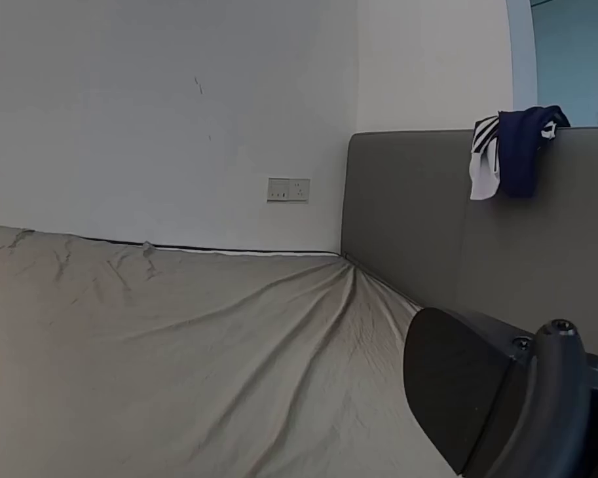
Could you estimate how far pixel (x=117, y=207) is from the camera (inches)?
About 52.1 inches.

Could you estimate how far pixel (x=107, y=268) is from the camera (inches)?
About 42.5 inches.

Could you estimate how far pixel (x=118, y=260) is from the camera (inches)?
About 45.7 inches.

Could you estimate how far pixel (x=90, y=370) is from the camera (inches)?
About 23.7 inches.

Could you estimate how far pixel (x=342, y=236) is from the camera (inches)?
About 62.7 inches.

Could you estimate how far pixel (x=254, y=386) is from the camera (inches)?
About 26.6 inches.

